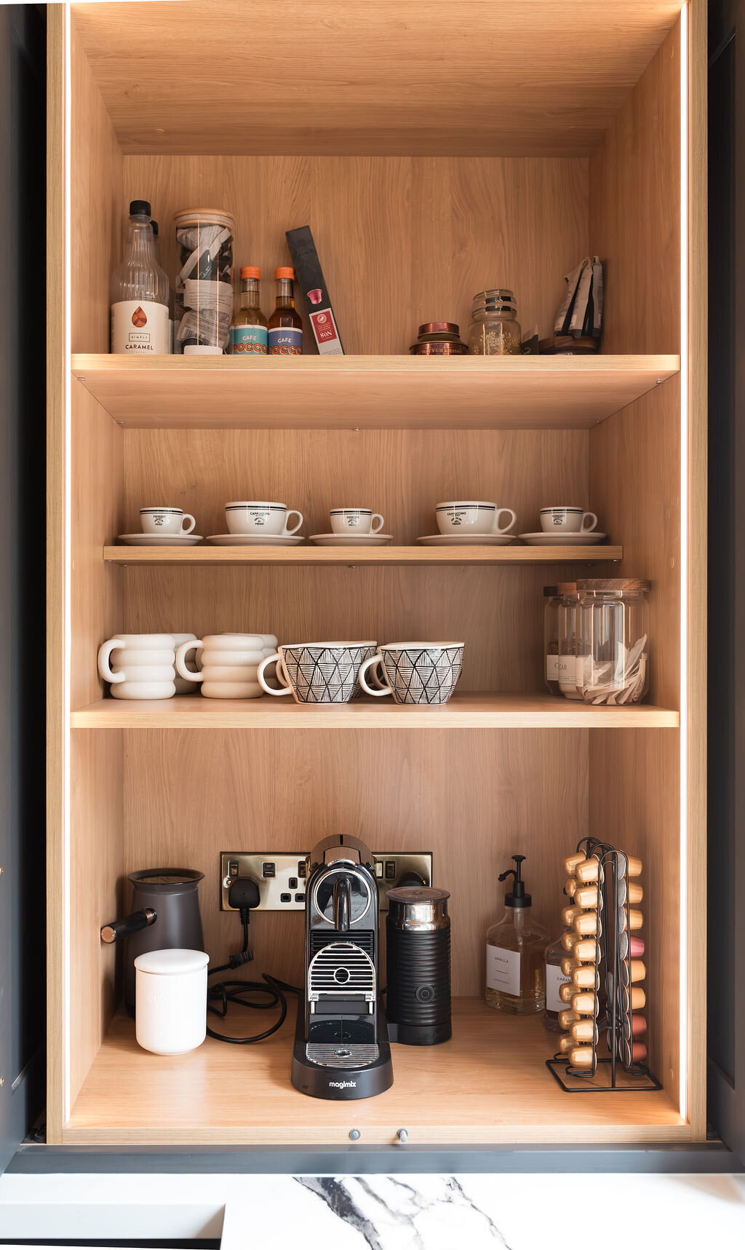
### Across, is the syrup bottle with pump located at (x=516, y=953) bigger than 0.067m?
Yes

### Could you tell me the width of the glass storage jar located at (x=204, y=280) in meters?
Around 0.08m

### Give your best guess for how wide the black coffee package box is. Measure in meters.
Around 0.04m

